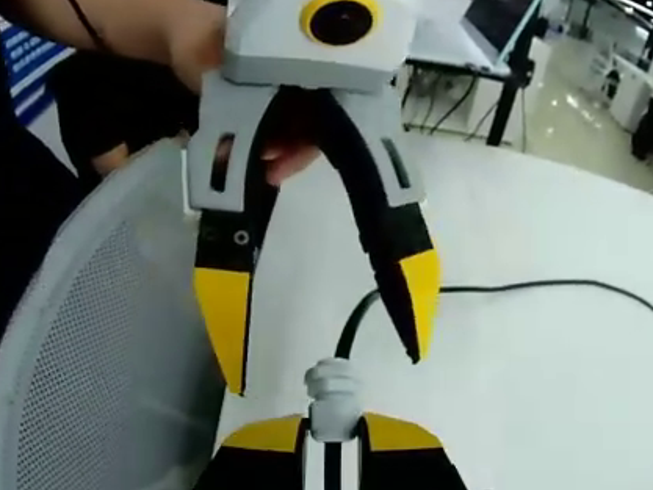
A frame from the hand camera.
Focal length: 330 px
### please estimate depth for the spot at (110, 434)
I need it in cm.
about 19.2 cm

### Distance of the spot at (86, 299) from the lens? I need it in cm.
about 20.5 cm

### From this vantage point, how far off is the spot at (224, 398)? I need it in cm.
about 26.4 cm

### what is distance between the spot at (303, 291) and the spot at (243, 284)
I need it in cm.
about 21.9 cm

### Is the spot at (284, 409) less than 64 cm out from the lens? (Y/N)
Y

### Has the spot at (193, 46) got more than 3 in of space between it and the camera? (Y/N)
Y

